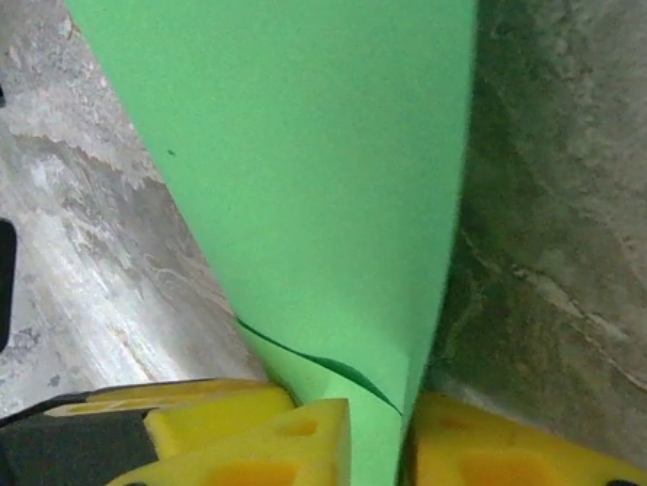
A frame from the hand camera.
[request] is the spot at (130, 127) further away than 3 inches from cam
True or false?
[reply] True
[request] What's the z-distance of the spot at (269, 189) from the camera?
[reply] Approximately 5 inches
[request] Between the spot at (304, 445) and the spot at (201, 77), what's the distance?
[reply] Approximately 3 inches
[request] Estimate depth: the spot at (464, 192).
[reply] Approximately 3 inches
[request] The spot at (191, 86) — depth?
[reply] Approximately 5 inches
